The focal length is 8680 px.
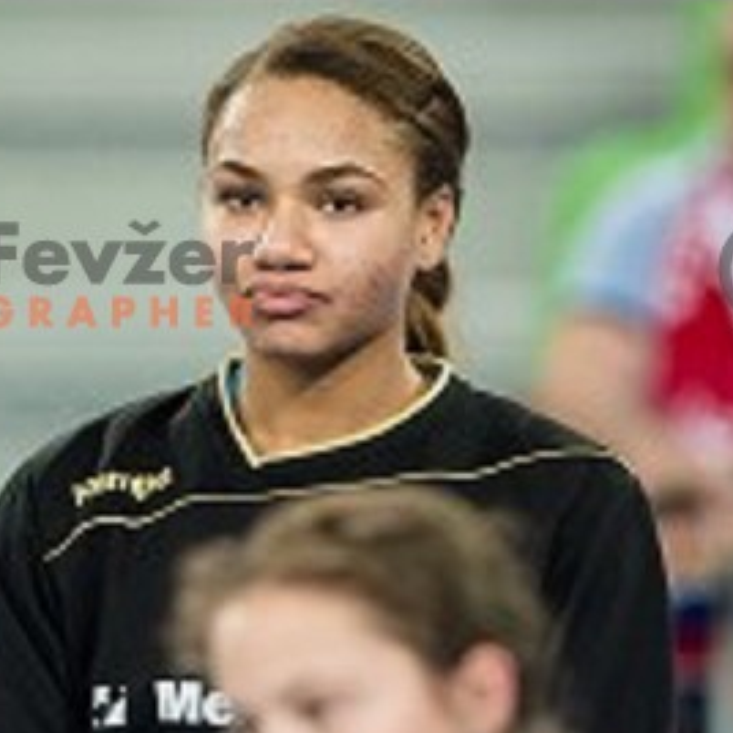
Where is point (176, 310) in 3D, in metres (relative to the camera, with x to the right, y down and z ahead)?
(-0.12, -0.04, 5.55)

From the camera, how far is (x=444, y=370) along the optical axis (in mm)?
5491

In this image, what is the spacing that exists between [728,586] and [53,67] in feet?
1.87

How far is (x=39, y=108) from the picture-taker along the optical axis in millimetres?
5646

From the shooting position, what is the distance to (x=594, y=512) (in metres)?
5.47

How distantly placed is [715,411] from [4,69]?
0.53 meters

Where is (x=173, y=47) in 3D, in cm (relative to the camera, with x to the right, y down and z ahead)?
(-12, -20, 555)

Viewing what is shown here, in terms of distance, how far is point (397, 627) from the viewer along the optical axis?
536 cm

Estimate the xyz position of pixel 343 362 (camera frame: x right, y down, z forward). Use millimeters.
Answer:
(-15, -3, 5459)

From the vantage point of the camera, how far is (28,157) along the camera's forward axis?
225 inches

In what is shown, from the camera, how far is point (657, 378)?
5638mm

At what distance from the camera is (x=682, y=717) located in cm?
565

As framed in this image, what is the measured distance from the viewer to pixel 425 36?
18.1 feet

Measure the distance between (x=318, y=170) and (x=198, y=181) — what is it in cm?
15

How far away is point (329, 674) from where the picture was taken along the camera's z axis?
5365mm

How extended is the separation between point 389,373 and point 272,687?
8.9 inches

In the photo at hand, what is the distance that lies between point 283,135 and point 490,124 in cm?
16

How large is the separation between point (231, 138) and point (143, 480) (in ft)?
0.73
